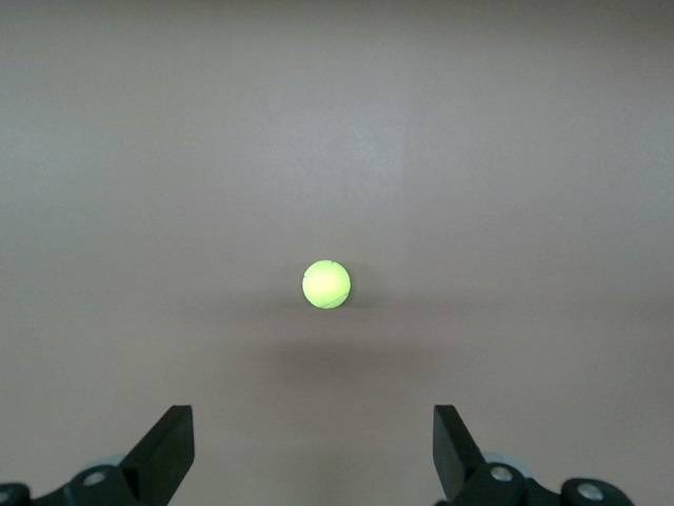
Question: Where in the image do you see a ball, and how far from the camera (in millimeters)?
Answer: (328, 286), 540 mm

